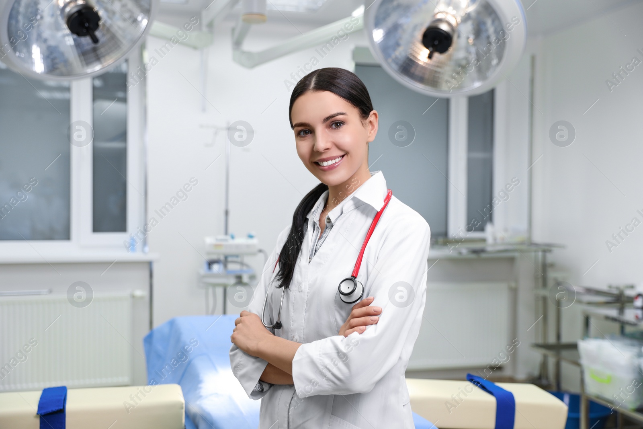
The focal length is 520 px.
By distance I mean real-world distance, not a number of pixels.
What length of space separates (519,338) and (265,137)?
2.29 meters

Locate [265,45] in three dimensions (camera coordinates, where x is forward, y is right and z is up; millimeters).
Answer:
(3330, -358, 1084)

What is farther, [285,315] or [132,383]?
[132,383]

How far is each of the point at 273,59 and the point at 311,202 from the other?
163cm

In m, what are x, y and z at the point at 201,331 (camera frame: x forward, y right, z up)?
(2.18, -0.50, -0.49)

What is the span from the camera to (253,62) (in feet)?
9.29

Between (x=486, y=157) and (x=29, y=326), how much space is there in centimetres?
312

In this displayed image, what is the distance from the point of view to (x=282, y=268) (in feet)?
3.49

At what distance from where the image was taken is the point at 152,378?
216 cm

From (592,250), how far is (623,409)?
1125mm

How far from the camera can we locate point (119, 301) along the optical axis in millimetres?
3074

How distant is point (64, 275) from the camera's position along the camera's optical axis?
3061mm

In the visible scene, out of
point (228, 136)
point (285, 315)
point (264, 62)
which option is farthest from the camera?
point (228, 136)

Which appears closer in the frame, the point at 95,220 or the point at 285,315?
the point at 285,315

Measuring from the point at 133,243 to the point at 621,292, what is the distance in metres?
2.86

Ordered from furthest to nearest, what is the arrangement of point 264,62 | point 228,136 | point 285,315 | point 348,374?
1. point 228,136
2. point 264,62
3. point 285,315
4. point 348,374

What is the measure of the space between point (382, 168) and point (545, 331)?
62.1 inches

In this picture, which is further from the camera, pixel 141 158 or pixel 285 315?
pixel 141 158

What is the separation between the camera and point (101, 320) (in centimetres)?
304

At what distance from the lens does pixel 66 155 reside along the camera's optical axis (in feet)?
10.6

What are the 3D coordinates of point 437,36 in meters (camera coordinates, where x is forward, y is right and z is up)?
(0.88, 0.20, 0.30)

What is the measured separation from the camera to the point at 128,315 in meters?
3.09

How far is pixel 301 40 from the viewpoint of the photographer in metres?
2.41
